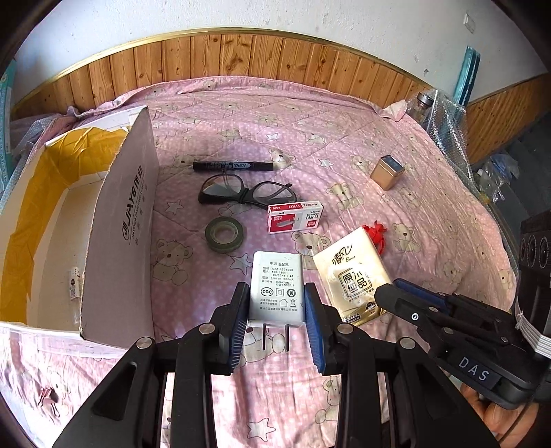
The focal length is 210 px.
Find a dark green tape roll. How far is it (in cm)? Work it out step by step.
Position in the image: (226, 235)
Opposite edges: (207, 243), (242, 225)
Size in pixels = √((242 − 207)² + (243 − 225)²) = 39 px
True size ≈ 4.9 cm
Distance = focal length × true size / size in pixels = 210 × 4.9 / 39 = 26.4 cm
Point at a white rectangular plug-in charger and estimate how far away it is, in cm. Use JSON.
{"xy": [276, 288], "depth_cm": 11.1}
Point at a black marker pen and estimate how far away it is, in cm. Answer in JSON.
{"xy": [233, 166], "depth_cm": 32.7}
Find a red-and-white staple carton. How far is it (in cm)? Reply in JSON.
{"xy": [295, 217], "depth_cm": 25.9}
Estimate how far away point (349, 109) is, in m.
0.61
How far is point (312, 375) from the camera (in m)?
0.17
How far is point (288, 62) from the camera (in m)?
0.51
